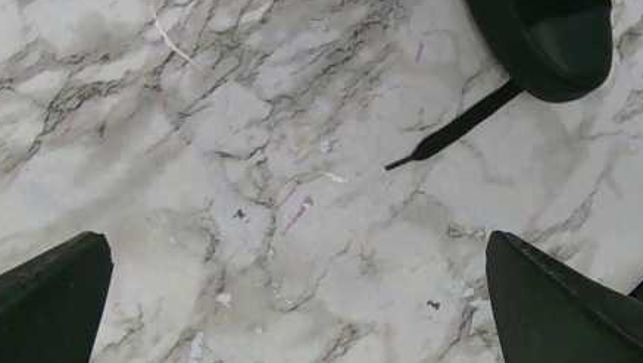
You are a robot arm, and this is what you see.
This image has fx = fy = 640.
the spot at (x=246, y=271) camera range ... 35.4 cm
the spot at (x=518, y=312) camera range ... 12.5 cm
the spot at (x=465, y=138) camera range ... 39.9 cm
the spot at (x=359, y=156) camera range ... 37.4 cm
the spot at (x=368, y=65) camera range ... 37.2 cm
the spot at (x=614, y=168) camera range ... 44.5 cm
